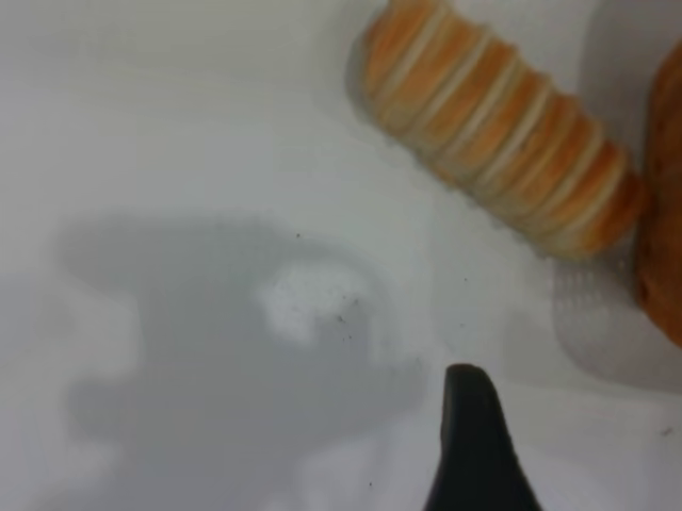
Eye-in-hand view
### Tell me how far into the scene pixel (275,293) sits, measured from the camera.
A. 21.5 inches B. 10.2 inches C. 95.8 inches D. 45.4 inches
B

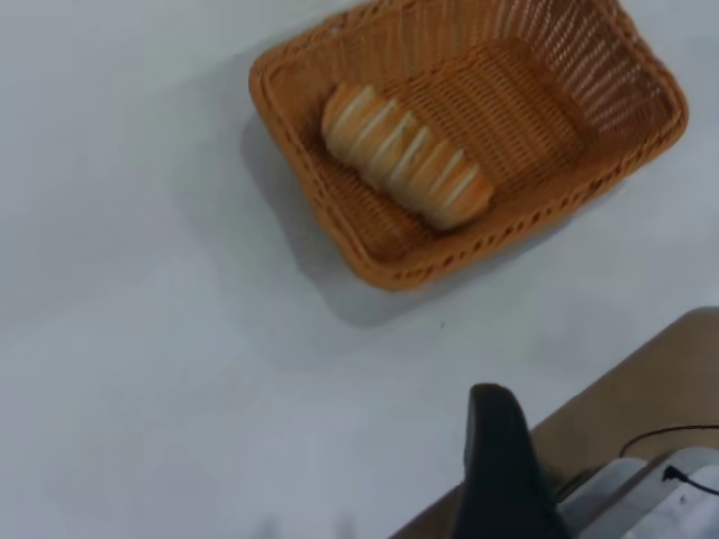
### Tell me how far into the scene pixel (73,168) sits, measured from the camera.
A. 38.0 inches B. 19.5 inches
B

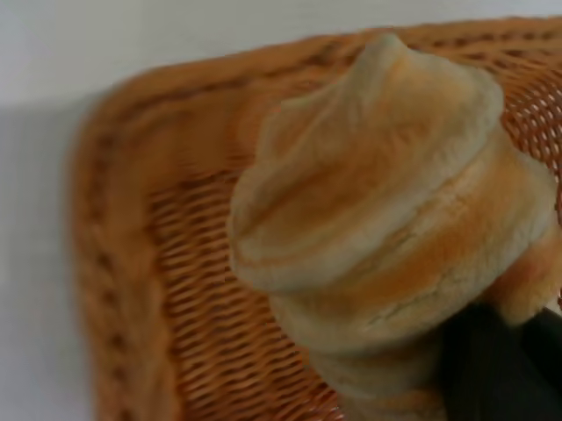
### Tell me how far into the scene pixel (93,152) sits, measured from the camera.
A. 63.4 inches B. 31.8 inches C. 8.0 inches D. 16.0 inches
C

